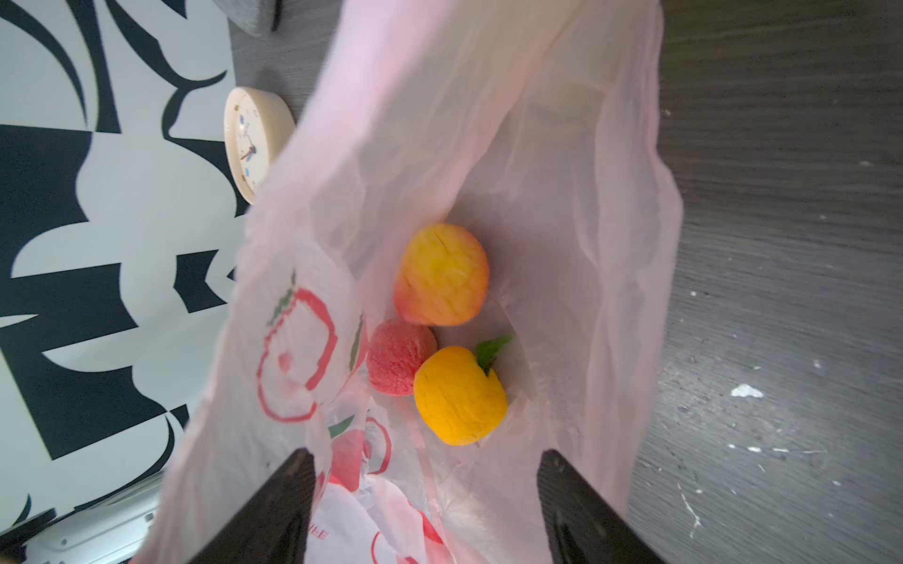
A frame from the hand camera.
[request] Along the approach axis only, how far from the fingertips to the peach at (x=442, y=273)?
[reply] I'd say 11.5 centimetres.
